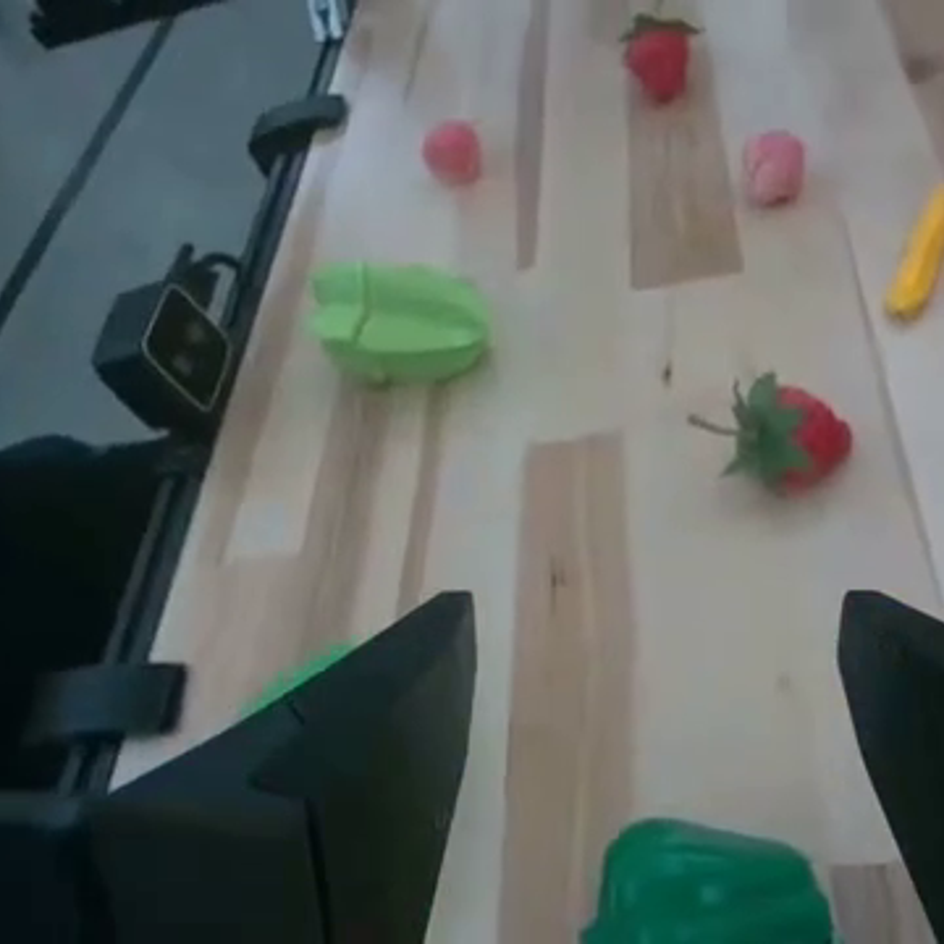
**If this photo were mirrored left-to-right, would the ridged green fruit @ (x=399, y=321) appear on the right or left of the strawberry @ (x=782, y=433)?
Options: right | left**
right

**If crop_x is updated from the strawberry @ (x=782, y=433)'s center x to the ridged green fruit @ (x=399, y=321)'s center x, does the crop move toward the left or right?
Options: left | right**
left

